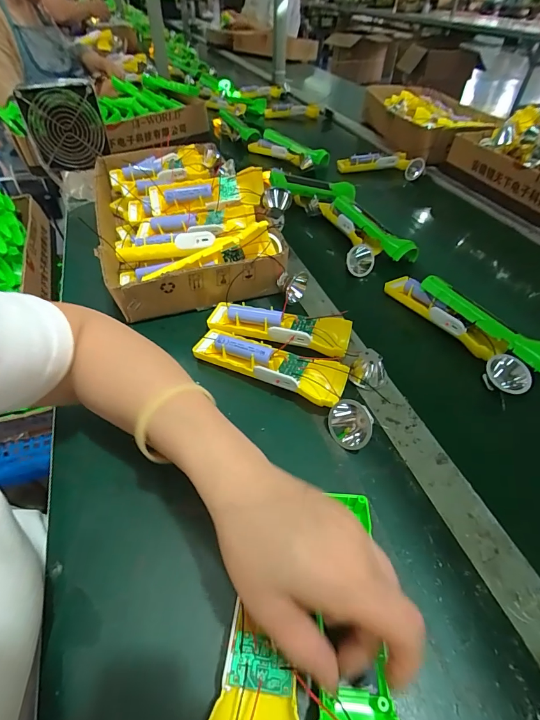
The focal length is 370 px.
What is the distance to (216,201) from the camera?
1.684 feet

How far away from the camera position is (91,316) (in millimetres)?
303

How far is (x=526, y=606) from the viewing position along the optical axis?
0.25m

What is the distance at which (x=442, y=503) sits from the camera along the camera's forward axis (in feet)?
0.99

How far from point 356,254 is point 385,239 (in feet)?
0.18

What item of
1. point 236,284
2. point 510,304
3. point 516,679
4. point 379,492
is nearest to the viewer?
point 516,679

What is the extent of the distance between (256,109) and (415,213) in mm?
637

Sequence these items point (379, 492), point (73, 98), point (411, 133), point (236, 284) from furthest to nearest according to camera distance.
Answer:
point (411, 133) → point (73, 98) → point (236, 284) → point (379, 492)

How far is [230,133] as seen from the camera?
0.92 m

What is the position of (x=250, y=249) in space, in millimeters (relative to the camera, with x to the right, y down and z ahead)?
(-23, -131, 440)

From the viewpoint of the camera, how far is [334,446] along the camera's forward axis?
0.34 meters

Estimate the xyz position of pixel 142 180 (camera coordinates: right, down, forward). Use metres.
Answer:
(-0.211, -0.295, 0.608)

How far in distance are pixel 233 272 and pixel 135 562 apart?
311 millimetres

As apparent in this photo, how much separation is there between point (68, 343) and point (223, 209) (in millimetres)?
321

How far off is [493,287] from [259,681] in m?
0.84

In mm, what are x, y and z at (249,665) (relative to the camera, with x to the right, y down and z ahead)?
(-12, 177, 207)

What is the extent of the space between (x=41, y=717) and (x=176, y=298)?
366 mm

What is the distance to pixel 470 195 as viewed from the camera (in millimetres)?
751

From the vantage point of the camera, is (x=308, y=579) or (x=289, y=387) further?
(x=289, y=387)

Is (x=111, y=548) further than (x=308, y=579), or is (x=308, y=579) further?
(x=111, y=548)

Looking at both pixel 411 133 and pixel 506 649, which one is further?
pixel 411 133

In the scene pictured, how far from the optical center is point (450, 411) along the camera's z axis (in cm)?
48.8

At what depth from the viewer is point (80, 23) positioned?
75.92 inches
